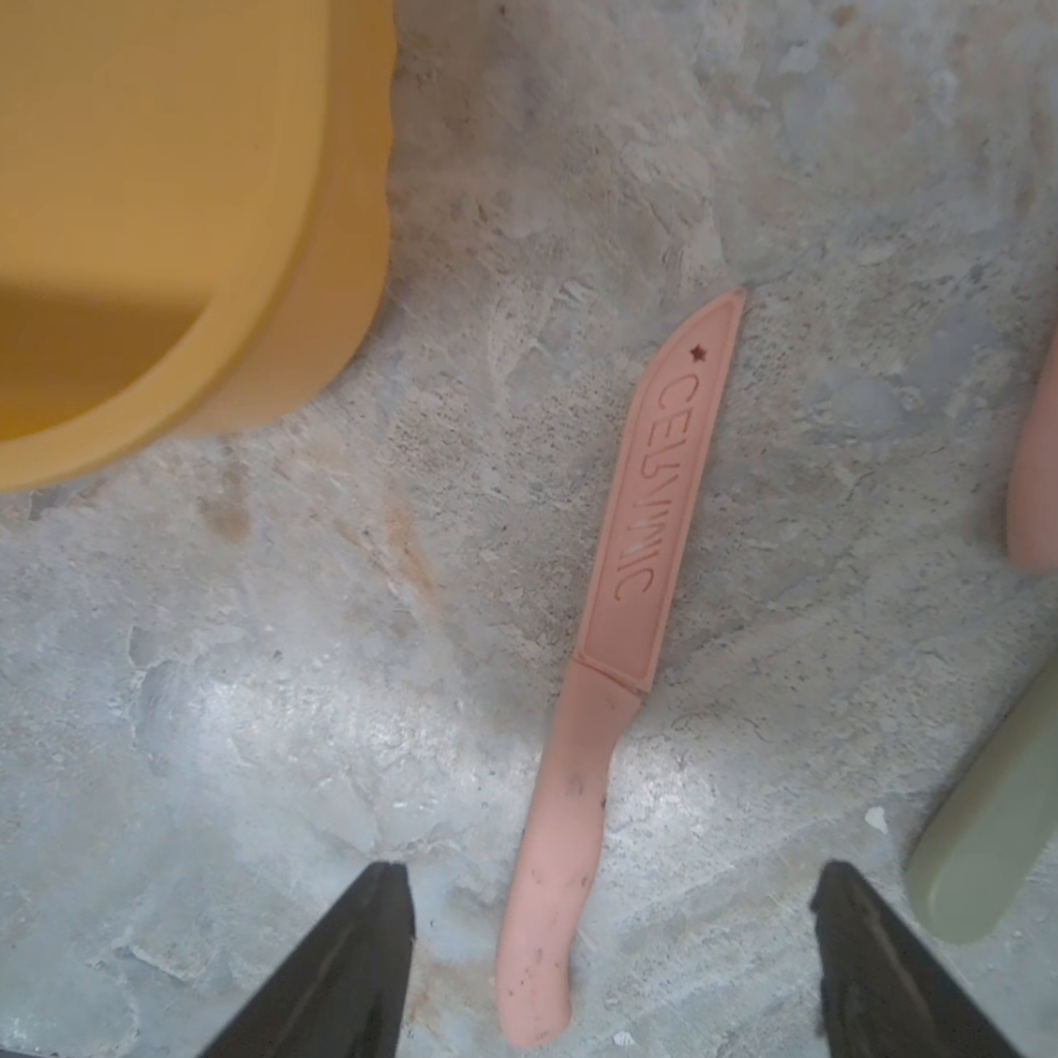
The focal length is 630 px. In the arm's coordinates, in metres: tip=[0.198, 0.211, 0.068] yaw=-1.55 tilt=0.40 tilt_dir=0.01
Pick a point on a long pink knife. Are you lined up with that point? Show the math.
Long pink knife: at (616, 616)
Spot straight below the gripper: (613, 736)
Gap right in the picture ≈ 0.001 m
Gap up in the picture ≈ 0.027 m
Picture right, in the arm's axes = (cos(yaw), sin(yaw)) = (cos(-1.55), sin(-1.55)) = (0.021, -1.000)
Picture up, in the arm's axes = (-sin(yaw), cos(yaw)) = (1.000, 0.021)
Move = gap right × picture right + gap up × picture up = 0.001 × (0.021, -1.000) + 0.027 × (1.000, 0.021) = (0.027, 0.000) m
Target = tip + move = (0.198, 0.211) + (0.027, 0.000) = (0.225, 0.211) m
Distance to move = √(0.027² + 0.000²) = 0.027 m
Lined up (within 0.02 m)? 0.027 ≥ 0.02, so no
